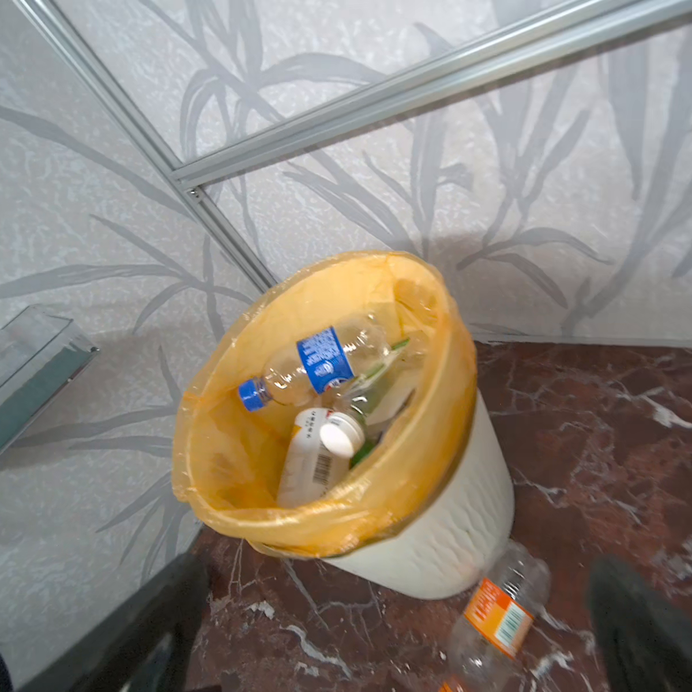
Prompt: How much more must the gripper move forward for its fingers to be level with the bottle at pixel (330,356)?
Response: 30.7 centimetres

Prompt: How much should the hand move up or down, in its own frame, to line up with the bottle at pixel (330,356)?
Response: 10.6 centimetres down

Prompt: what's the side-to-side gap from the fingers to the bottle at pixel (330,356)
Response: 7.0 centimetres left

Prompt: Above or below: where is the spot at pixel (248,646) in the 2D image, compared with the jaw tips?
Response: below

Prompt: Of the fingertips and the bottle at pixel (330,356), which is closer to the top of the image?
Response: the bottle at pixel (330,356)

